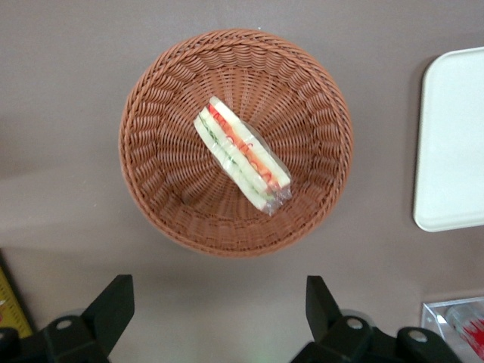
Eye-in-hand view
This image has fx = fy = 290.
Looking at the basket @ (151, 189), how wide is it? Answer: 28.5 centimeters
